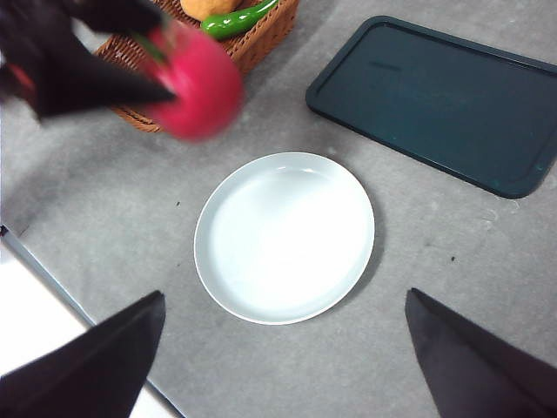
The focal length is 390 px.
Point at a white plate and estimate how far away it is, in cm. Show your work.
Location: (285, 231)
Edges: (218, 303), (349, 172)
Apparent size = √((349 - 218)² + (303 - 172)²) = 185 px
Actual size ≈ 18.5 cm
Distance = focal length · actual size / apparent size = 390 · 18.5 / 185 = 39.0 cm
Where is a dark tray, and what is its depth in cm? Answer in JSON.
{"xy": [465, 106], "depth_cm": 42.2}
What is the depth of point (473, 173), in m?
0.384
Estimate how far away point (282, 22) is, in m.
0.507
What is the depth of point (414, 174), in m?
0.405
